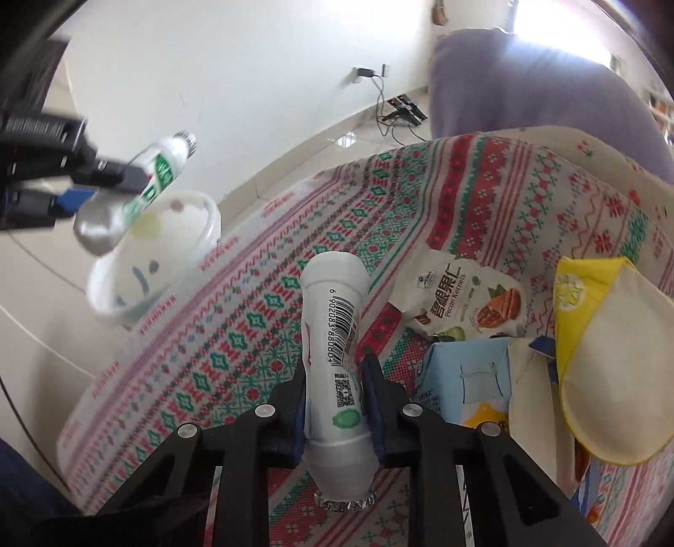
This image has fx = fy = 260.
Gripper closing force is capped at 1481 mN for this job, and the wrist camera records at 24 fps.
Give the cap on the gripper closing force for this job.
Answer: 1481 mN
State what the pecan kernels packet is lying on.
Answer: The pecan kernels packet is lying on the patterned cloth.
Find the distance between point (143, 134) and the camera.
Answer: 13.0 inches.
Pick the nearer of the tablecloth at (253, 320) and point (295, 409).
Answer: Point (295, 409).
quick q: point (156, 220) farther from cam than point (378, 183)?
Answer: Yes.
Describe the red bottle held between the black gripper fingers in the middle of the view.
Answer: The bottle held between the black fingers is white, not red.
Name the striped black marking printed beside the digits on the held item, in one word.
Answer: Barcode
